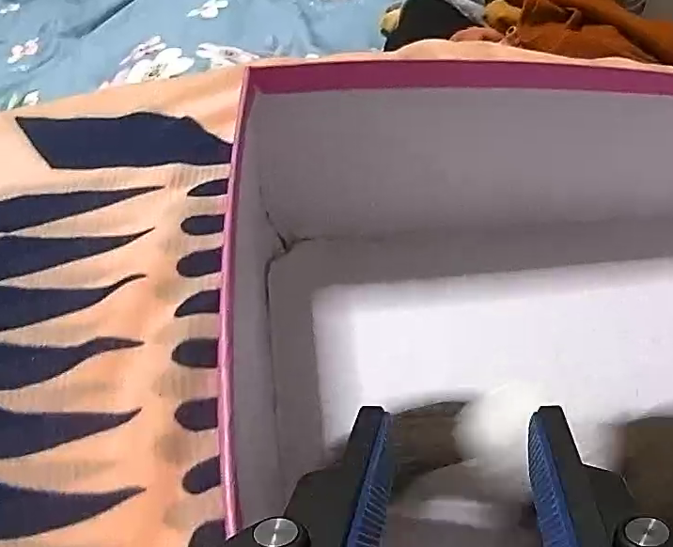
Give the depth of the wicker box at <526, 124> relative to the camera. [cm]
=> No wicker box in view
Locate an orange patterned blanket with one point.
=> <21, 330>
Locate the pink-rimmed white box and estimate the distance from the camera (cm).
=> <509, 76>, 23.6cm
Compared with the surface at <641, 10>, is the surface at <654, 156> closer to the camera? Reply YES or NO.
=> YES
